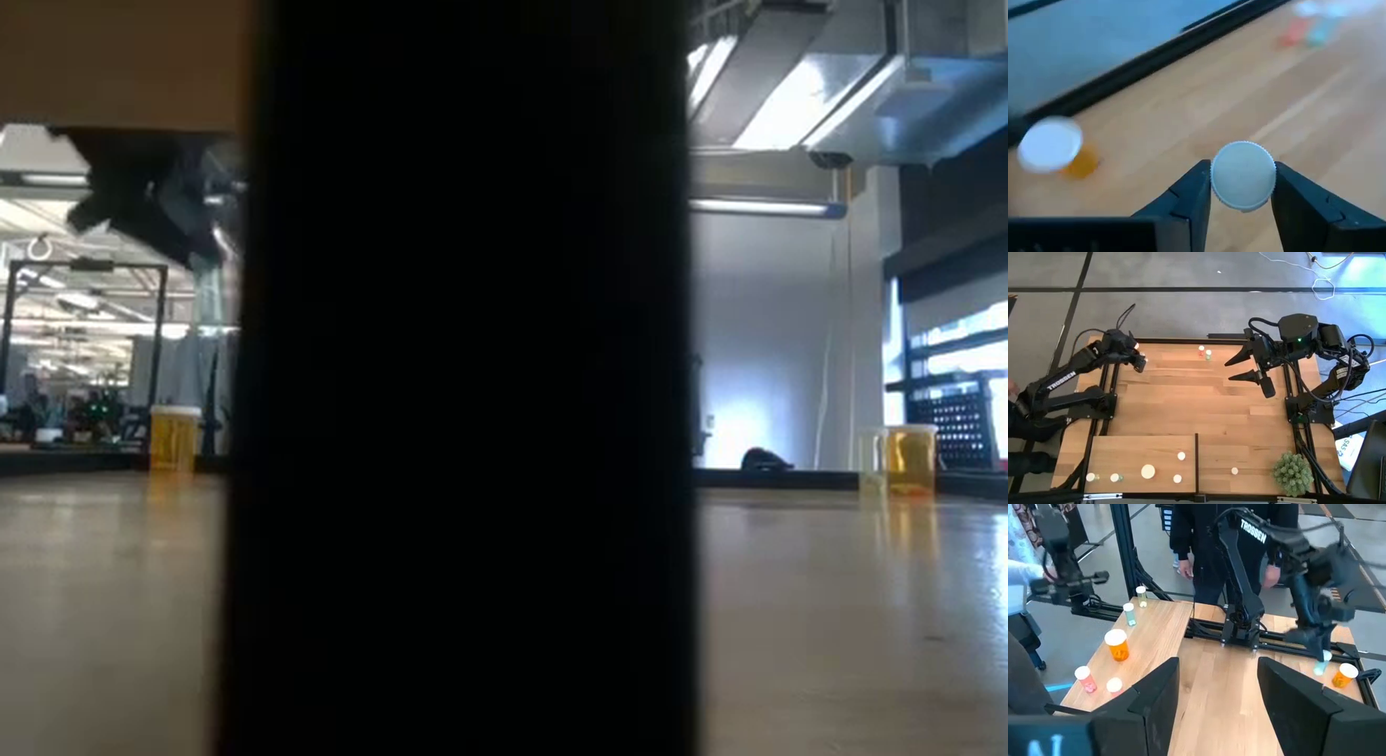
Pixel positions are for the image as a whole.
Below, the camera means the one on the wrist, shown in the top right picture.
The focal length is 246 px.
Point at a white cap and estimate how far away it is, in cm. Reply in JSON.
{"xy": [1241, 176], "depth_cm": 9.9}
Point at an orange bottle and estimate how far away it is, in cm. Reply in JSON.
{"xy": [1053, 146], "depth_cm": 21.6}
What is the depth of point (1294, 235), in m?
0.08
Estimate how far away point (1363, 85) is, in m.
0.38
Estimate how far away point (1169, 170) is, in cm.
28.4
